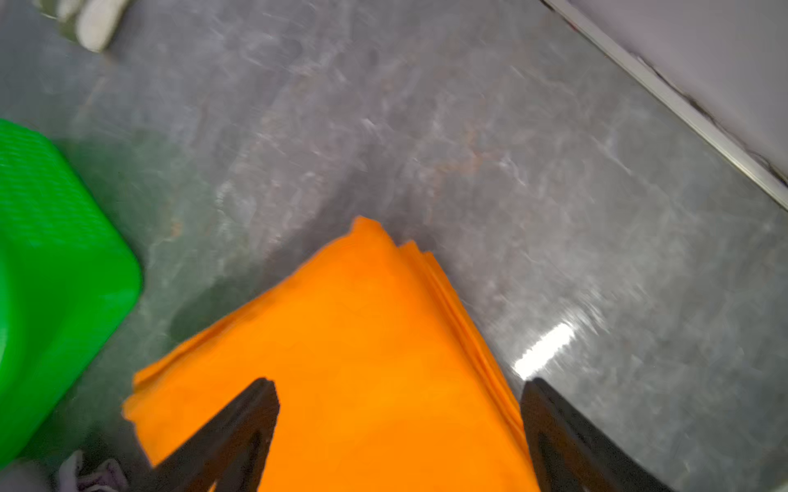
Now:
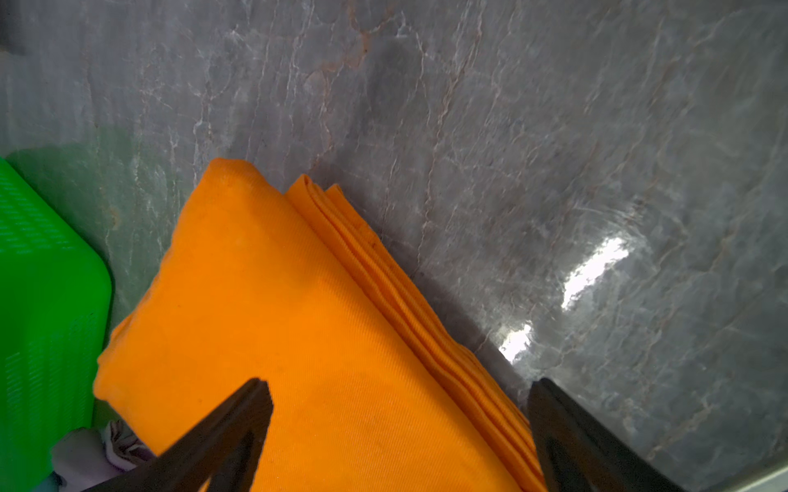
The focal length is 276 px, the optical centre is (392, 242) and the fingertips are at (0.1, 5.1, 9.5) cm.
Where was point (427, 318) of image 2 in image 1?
[498, 373]
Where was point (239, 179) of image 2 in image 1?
[381, 236]
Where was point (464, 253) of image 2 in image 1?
[524, 324]
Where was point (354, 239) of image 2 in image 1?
[450, 300]
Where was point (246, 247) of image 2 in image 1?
[374, 291]
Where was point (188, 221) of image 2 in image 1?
[322, 259]
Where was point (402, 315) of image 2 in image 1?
[483, 367]
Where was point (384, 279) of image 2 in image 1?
[469, 335]
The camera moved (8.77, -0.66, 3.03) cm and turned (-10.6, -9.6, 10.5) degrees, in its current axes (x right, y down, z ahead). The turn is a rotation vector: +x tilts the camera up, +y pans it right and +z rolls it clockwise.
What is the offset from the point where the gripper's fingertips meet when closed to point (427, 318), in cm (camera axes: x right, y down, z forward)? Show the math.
Same point in image 1: (498, 373)
Lens distortion: small
With the camera's turn undone = (498, 373) rotated by (10.6, 9.6, -10.5) degrees = (565, 298)
Disparity in x = 565 - 427 = 138 px
Pixels from centre = 565 - 392 = 173 px
Depth = (focal length × move right - pixels from centre × move ahead) / disparity = (276 × 8.77 - 173 × 3.03) / 138 = (2420.52 - 524.19) / 138 = 1896.33 / 138 = 13.7 cm
Right of the camera ≈ 1.8 cm
Down from the camera ≈ 3.5 cm
Offset = (right, down, depth) - fingertips = (1.8, 3.5, 13.7) - (0.1, 5.1, 9.5) = (1.7, -1.6, 4.2) cm
Is that point where the fingertips would close? no
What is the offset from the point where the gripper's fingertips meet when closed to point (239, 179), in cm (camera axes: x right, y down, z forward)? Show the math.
Same point in image 1: (381, 236)
Lens distortion: small
With the camera's turn undone = (381, 236) rotated by (10.6, 9.6, -10.5) degrees = (422, 182)
Disparity in x = 422 - 239 = 183 px
Pixels from centre = 422 - 392 = 30 px
Depth = (focal length × move right - pixels from centre × move ahead) / disparity = (276 × 8.77 - 30 × 3.03) / 183 = (2420.52 - 90.9) / 183 = 2329.62 / 183 = 12.7 cm
Right of the camera ≈ -7.0 cm
Down from the camera ≈ -2.7 cm
Offset = (right, down, depth) - fingertips = (-7.0, -2.7, 12.7) - (0.1, 5.1, 9.5) = (-7.1, -7.8, 3.2) cm
Is that point where the fingertips would close? no
